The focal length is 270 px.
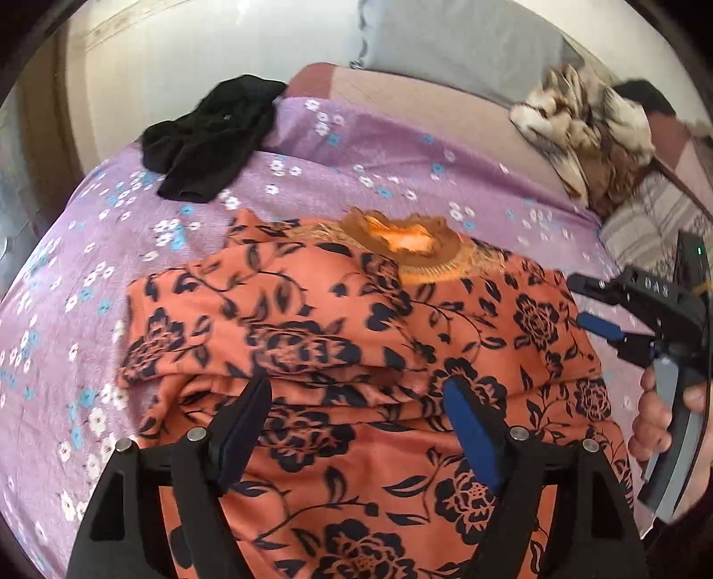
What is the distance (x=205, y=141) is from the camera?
338 mm

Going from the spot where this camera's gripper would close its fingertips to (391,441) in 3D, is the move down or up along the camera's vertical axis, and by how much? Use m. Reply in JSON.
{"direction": "down", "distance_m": 0.059}

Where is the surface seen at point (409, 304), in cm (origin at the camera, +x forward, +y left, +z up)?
(24.7, -4.9, 0.2)

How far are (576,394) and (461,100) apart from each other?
23.55 inches

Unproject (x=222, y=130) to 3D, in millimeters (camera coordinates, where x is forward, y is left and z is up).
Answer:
(359, 230, 304)

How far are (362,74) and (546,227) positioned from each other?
0.507 metres

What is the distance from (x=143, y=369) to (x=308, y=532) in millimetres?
167

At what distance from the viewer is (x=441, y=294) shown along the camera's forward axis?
0.268m

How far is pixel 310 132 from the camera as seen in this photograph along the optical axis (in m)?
0.430

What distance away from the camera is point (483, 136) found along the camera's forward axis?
0.441m

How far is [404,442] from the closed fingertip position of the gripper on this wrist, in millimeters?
80

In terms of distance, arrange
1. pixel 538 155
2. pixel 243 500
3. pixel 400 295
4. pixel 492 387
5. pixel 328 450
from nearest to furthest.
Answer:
pixel 243 500
pixel 328 450
pixel 492 387
pixel 400 295
pixel 538 155

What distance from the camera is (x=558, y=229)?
46.8cm

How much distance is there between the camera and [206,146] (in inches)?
13.46

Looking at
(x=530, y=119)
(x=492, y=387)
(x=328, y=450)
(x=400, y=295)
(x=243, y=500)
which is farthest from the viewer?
(x=530, y=119)

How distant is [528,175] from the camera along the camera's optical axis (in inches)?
18.31

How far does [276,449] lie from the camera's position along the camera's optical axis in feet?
0.515

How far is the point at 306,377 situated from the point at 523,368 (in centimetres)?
19.9

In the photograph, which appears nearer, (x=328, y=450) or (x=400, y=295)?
(x=328, y=450)

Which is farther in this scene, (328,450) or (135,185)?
(135,185)

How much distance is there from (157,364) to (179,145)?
1.252ft

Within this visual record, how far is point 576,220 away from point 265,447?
791 millimetres

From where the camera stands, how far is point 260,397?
3.46 inches

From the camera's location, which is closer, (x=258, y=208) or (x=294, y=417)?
(x=294, y=417)

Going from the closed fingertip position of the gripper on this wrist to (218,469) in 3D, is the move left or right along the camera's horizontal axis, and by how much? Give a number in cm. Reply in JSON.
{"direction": "left", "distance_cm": 3.6}

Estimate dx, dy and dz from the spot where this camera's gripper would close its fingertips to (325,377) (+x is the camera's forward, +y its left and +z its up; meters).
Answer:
(0.049, 0.020, -0.014)

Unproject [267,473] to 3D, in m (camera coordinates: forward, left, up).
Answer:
(0.144, 0.056, -0.107)
